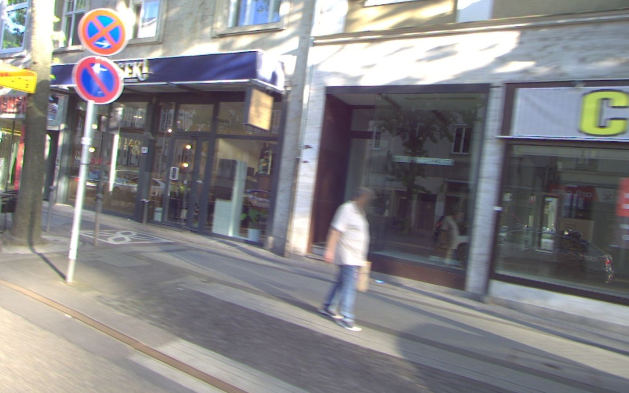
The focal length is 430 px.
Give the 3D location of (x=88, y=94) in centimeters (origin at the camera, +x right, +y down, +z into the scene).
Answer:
(-292, -127, 552)

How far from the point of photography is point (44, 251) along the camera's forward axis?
741 cm

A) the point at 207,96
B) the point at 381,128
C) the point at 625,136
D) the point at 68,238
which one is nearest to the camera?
the point at 625,136

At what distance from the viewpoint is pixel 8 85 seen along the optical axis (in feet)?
22.9

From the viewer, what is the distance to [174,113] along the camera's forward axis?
1158 cm

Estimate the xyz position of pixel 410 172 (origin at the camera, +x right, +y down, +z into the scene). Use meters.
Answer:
(3.06, -0.74, 13.99)

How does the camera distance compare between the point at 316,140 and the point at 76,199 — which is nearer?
the point at 316,140

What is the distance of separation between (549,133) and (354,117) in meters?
4.54

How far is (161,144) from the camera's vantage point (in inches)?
482

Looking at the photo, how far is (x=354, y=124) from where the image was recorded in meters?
10.4

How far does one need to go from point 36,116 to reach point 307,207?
5204 mm

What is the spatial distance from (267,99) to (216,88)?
1609mm

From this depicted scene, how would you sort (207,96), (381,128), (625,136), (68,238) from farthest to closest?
(381,128) > (207,96) > (68,238) > (625,136)

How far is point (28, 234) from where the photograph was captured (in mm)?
7440

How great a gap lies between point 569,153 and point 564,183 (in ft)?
17.4

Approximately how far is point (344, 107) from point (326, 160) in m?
1.35

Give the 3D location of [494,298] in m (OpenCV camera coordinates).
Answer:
(2.92, 1.60, 7.12)

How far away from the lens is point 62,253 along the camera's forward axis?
7410 millimetres

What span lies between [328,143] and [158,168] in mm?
5594

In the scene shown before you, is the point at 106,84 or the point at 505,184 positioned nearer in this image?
the point at 106,84

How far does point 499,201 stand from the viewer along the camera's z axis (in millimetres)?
7140

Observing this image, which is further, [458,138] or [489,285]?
[458,138]

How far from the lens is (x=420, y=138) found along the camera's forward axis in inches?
554
